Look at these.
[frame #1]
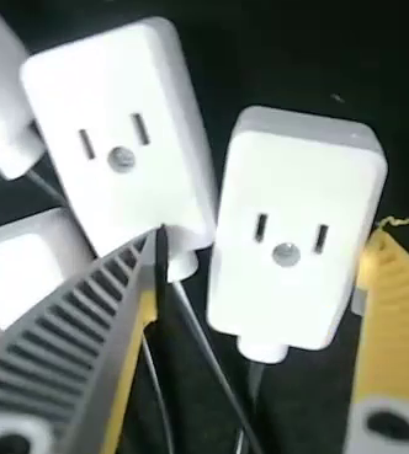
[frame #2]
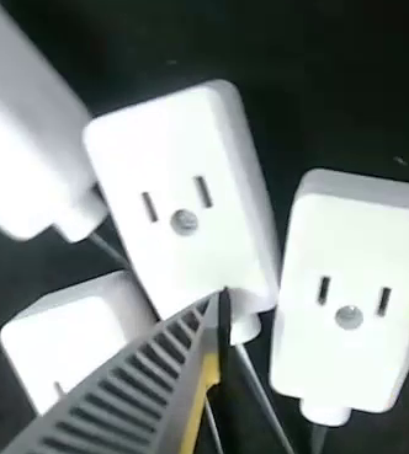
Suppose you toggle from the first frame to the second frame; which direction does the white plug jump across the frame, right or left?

Right.

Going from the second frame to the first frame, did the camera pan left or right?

Right.

